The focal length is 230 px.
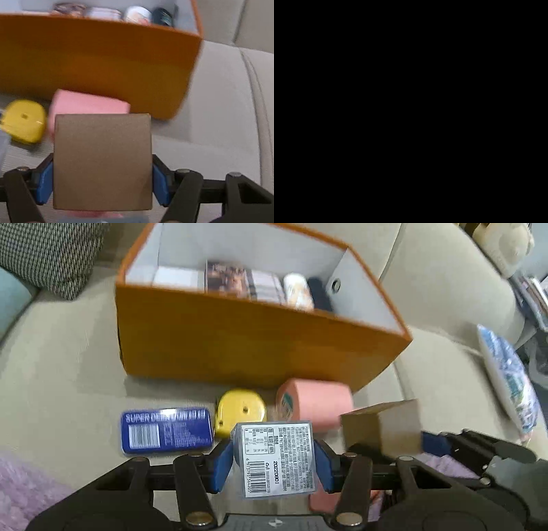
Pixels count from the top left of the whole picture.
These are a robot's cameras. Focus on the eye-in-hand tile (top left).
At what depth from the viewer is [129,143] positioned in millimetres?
120

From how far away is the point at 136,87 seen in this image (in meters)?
0.246

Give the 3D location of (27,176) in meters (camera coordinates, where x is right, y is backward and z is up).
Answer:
(-0.047, -0.091, -0.028)

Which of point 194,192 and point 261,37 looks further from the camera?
point 261,37

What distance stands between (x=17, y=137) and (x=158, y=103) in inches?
6.44

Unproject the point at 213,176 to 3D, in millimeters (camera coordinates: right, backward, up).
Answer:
(86, -247, -72)

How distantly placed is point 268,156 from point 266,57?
199 mm

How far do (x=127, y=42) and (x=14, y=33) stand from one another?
0.113 metres

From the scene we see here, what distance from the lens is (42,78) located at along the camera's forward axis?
247 mm

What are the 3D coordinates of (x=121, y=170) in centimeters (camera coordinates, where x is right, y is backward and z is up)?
(-0.8, -11.6, -3.0)

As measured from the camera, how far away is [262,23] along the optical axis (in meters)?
0.428

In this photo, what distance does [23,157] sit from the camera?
232mm

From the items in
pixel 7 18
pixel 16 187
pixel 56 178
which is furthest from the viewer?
pixel 7 18

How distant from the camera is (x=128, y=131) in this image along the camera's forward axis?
0.400 ft

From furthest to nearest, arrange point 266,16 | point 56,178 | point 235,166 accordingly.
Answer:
point 266,16 > point 235,166 > point 56,178

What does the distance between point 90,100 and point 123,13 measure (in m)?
0.224

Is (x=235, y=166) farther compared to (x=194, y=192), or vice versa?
(x=235, y=166)

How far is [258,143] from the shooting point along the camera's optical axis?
0.279 metres

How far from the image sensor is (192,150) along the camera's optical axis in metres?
0.267

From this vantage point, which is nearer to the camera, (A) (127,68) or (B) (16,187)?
(B) (16,187)

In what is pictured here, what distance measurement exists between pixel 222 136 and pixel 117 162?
19.8 cm

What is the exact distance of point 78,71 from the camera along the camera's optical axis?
0.235 metres

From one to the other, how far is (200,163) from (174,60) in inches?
4.69
